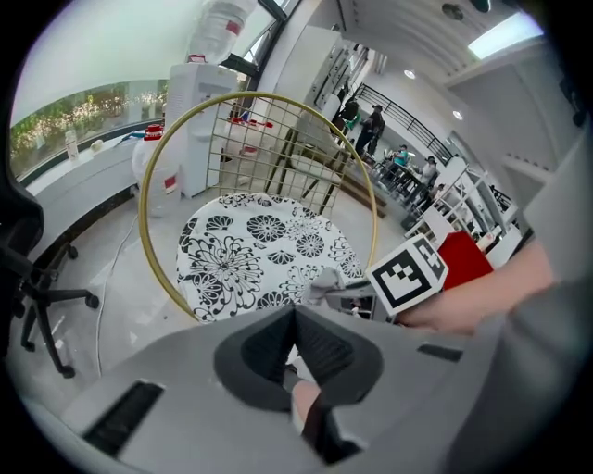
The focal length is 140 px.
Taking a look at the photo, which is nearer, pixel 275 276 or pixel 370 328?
pixel 370 328

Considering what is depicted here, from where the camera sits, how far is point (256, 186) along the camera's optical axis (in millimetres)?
1272

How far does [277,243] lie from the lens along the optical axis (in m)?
0.349

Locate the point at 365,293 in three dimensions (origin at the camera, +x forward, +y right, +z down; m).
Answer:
(0.180, 0.102, 0.080)

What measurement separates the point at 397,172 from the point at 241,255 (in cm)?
489.5

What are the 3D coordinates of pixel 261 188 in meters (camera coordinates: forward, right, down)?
(1.284, -0.312, -0.473)

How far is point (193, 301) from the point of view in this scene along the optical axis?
15.4cm

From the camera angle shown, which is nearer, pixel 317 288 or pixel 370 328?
pixel 370 328

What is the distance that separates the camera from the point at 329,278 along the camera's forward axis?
25.9 centimetres

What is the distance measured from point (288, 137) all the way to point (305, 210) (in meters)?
0.703

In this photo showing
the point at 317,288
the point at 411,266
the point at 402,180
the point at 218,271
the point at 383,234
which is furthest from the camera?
the point at 402,180

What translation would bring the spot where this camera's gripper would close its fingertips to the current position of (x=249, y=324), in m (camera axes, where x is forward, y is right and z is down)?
(-0.040, -0.033, -0.004)

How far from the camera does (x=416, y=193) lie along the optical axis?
3142mm

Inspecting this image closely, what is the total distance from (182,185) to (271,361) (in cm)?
111.6

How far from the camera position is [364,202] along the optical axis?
7.160 feet

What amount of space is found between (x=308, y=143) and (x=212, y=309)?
1.269 m

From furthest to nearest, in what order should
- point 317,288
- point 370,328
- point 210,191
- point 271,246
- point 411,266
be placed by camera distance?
point 210,191, point 271,246, point 317,288, point 411,266, point 370,328

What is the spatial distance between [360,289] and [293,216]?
28.4 cm

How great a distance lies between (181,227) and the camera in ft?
2.301

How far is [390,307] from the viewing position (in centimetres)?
13.5

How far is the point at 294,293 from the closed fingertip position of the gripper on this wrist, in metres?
0.182

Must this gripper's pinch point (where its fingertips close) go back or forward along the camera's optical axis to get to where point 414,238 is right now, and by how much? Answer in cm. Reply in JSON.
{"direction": "forward", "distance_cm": 2.5}

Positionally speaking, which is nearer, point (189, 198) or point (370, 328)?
point (370, 328)

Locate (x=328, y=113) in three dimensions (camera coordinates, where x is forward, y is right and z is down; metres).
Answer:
(1.848, 0.572, -2.080)

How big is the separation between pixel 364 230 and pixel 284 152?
4.343 feet

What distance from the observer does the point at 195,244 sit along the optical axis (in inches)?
8.05

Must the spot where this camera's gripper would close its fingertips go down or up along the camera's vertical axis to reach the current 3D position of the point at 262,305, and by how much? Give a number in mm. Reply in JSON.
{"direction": "down", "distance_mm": 63}
